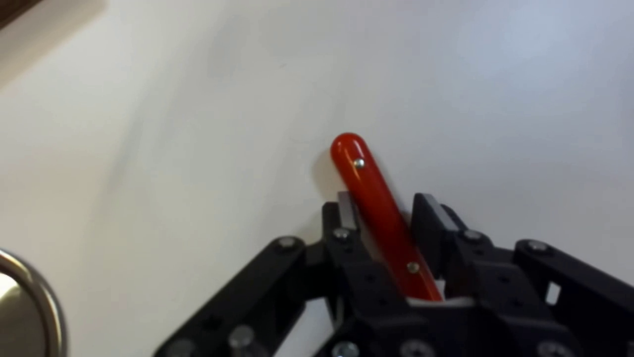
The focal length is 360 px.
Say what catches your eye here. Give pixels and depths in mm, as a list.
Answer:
- fork [384,219]: 166 mm

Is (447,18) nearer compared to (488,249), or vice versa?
(488,249)

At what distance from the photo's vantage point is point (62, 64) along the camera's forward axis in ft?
0.61

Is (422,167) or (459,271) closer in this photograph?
(459,271)

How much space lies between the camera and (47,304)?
16.8 centimetres

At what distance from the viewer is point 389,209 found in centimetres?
16.6

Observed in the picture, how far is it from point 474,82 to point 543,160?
1.98 inches

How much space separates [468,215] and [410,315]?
0.334ft

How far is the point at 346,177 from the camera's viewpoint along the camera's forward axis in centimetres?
17.0

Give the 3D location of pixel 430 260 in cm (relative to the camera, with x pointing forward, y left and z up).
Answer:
(15.0, -4.7, -3.4)

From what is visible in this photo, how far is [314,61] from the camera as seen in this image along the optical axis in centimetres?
18.5

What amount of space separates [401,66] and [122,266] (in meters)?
0.17

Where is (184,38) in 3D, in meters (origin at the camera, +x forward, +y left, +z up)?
(0.188, 0.068, 0.073)

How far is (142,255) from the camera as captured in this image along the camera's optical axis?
0.561 ft

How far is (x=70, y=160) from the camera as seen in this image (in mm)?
178

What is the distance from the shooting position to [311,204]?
0.570 ft

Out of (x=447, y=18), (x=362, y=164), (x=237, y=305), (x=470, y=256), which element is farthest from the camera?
(x=447, y=18)

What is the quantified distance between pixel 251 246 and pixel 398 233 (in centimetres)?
6.8
